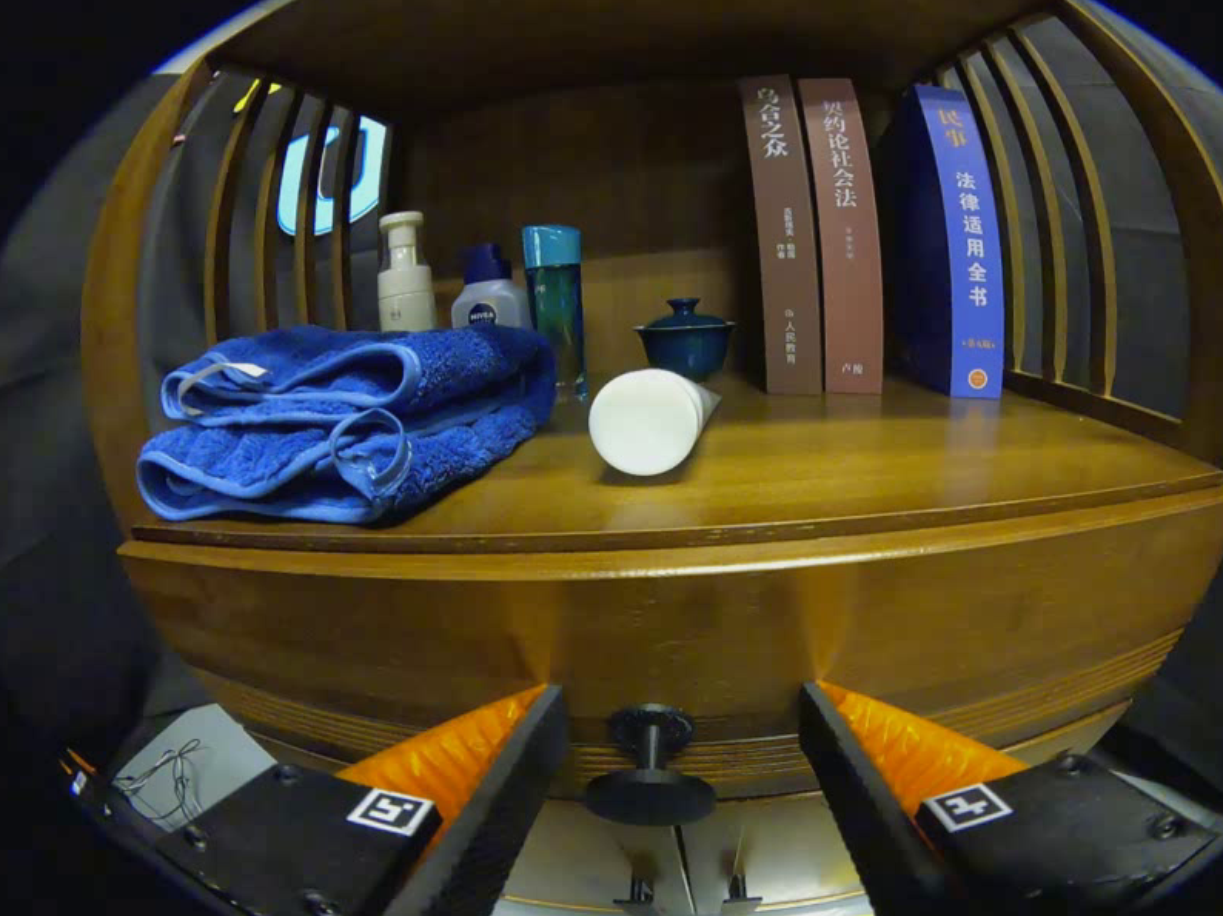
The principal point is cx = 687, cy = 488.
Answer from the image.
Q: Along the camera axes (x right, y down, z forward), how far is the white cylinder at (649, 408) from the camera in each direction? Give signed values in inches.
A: -0.4, -1.1, 6.1
